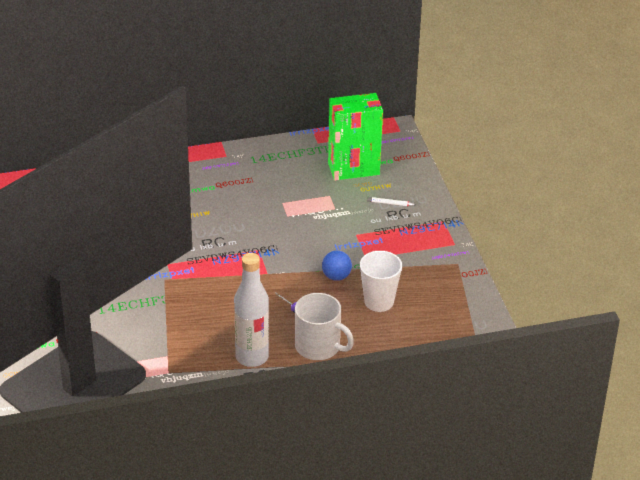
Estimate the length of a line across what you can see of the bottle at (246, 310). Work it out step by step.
Physical size: about 5.9 cm
Endpoints: (234, 310), (268, 310)
Size in the image = 268 - 234 = 34 px
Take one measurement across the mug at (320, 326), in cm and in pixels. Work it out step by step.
Physical size: about 9.0 cm
Endpoints: (295, 326), (345, 326)
Size in the image = 345 - 295 = 50 px
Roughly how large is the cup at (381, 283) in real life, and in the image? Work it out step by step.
Physical size: about 11.1 cm
Endpoints: (381, 251), (381, 311)
Size in the image = 311 - 251 = 60 px
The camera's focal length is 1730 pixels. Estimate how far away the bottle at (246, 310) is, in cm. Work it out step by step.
Distance from the camera = focal length * physical size / size in the image = 1730 * 5.9 / 34 = 300.2 cm
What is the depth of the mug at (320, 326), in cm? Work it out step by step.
Distance from the camera = focal length * physical size / size in the image = 1730 * 9.0 / 50 = 311.4 cm
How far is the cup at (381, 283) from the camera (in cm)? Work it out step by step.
Distance from the camera = focal length * physical size / size in the image = 1730 * 11.1 / 60 = 320.1 cm
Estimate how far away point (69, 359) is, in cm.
295.4
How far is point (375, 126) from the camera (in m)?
3.425
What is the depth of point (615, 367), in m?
4.309
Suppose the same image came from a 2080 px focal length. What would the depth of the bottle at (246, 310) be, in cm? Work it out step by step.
Distance from the camera = focal length * physical size / size in the image = 2080 * 5.9 / 34 = 360.9 cm
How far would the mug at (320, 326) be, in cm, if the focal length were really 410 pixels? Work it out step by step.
Distance from the camera = focal length * physical size / size in the image = 410 * 9.0 / 50 = 73.8 cm
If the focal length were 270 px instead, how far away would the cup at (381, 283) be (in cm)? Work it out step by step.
Distance from the camera = focal length * physical size / size in the image = 270 * 11.1 / 60 = 50.0 cm
